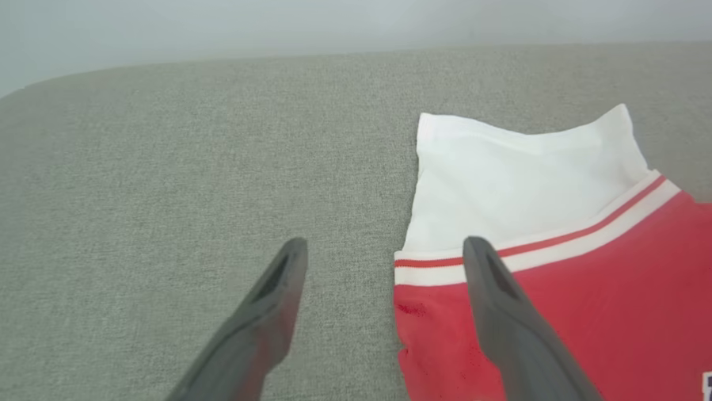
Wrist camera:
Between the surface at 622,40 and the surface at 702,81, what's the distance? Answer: 237 mm
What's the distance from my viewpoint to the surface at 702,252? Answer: 185 mm
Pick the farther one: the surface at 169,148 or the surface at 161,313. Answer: The surface at 169,148
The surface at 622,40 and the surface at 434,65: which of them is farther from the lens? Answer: The surface at 622,40
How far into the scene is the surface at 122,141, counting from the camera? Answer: 281 mm
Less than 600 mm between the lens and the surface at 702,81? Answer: Yes
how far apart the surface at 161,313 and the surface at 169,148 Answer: 124 mm
